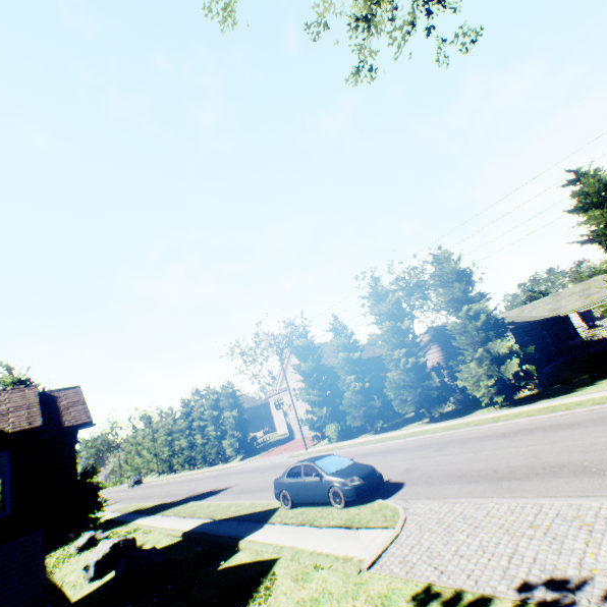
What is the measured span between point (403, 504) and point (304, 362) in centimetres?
2394

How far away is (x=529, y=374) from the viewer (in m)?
19.9

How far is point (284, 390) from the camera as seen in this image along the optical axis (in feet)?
170

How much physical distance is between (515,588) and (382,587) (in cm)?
237

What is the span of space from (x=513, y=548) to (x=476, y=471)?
17.1 feet

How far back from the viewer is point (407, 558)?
6974 millimetres

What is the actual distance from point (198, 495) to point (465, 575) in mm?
25001

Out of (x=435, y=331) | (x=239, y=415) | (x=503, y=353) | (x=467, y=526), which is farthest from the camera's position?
(x=239, y=415)

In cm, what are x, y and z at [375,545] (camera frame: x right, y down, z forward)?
(172, 580, 787)

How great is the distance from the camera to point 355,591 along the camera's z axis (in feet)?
21.2

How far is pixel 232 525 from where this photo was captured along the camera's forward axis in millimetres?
13655

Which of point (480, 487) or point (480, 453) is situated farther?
point (480, 453)

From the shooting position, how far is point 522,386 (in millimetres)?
19412

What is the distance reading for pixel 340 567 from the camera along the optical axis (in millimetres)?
7474

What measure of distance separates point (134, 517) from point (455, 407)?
84.6 feet

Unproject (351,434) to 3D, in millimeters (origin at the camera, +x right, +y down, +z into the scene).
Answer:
(4419, 12005, 29919)

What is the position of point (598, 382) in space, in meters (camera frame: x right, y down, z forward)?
(16.75, 4.51, 18.71)

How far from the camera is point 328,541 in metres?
8.94

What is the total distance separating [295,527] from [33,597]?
28.6ft

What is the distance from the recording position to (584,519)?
6254 millimetres

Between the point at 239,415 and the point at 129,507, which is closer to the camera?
the point at 129,507

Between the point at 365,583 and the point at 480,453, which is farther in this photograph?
the point at 480,453

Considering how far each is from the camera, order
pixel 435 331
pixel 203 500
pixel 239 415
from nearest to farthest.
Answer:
pixel 203 500 < pixel 435 331 < pixel 239 415
